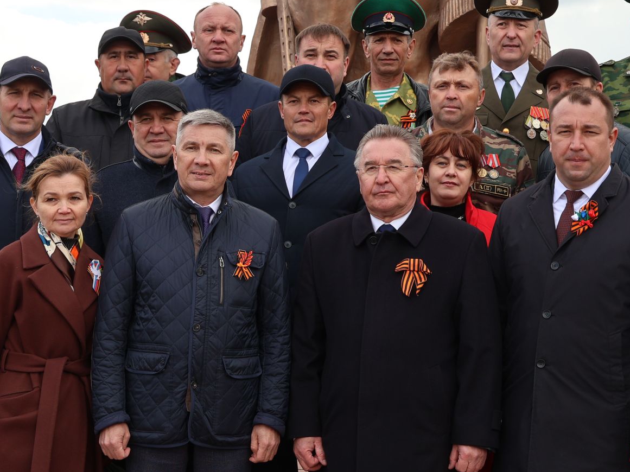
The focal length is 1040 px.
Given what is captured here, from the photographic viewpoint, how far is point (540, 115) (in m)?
4.78

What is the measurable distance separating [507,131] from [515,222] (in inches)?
44.5

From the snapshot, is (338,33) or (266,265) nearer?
(266,265)

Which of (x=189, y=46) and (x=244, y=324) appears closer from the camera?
(x=244, y=324)

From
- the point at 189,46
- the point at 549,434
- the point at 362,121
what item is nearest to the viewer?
the point at 549,434

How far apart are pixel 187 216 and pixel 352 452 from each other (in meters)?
1.02

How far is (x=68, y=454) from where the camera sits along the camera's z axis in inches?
144

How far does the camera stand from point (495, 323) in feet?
12.0

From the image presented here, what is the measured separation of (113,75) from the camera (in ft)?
16.4

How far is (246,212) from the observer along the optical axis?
383 cm

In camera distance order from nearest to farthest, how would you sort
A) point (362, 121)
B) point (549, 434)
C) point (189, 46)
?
point (549, 434), point (362, 121), point (189, 46)

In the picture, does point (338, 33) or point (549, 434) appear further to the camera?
point (338, 33)

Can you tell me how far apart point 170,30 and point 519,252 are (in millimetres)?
3243

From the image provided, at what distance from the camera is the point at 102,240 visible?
13.6 feet

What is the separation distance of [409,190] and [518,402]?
0.81m

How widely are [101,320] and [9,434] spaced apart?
51 cm

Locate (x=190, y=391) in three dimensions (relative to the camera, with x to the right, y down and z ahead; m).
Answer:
(-0.44, 0.54, 3.63)

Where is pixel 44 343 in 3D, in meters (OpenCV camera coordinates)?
(-0.97, 0.38, 3.69)

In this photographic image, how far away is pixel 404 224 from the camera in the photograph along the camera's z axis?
3.72m

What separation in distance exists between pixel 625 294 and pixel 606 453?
20.6 inches

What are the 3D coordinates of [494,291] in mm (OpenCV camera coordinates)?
(624, 193, 3677)

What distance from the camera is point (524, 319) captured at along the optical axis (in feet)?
11.9

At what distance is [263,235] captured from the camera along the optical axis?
12.4 feet
